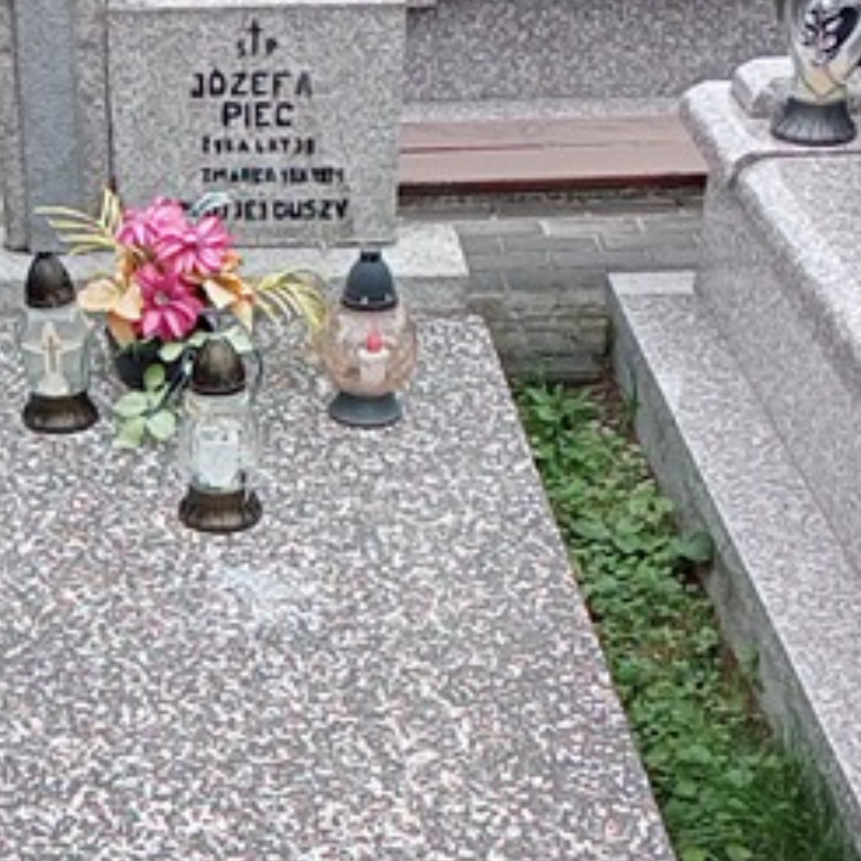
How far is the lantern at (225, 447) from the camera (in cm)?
222.5
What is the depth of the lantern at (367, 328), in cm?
251.6
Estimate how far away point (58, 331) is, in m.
2.429
